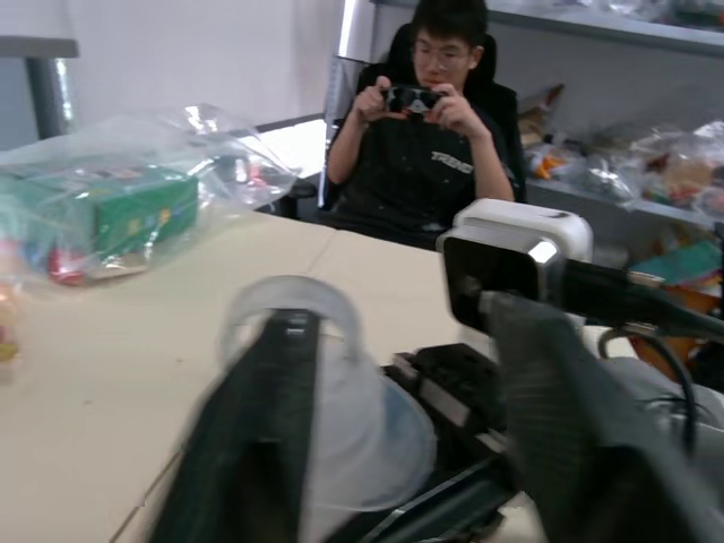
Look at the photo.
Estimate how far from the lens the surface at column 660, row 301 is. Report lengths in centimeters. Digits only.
13.0
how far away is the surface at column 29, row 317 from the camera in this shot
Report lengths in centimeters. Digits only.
38.2
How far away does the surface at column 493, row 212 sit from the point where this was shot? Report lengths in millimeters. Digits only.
158
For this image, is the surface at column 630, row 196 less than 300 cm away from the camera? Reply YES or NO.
YES
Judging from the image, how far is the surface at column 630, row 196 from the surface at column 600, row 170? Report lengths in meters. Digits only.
0.123
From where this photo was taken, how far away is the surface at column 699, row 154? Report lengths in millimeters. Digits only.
1326
